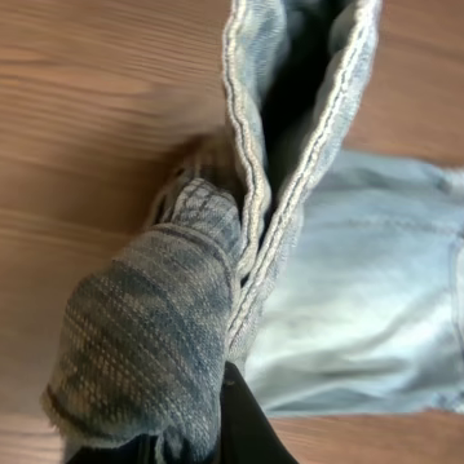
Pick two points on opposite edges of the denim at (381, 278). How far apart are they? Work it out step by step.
Real size ≈ 22.0 cm
Endpoints: (380, 412), (382, 156)
Size in the image = √((382 − 380)² + (412 − 156)²) = 256 px
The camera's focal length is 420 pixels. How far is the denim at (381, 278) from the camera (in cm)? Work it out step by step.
Depth = focal length × real size ÷ size in the image = 420 × 22.0 ÷ 256 = 36.1 cm
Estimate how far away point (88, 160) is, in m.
0.334
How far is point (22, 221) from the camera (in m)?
0.331
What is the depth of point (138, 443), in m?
0.062
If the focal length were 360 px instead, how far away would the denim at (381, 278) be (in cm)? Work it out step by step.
Depth = focal length × real size ÷ size in the image = 360 × 22.0 ÷ 256 = 30.9 cm
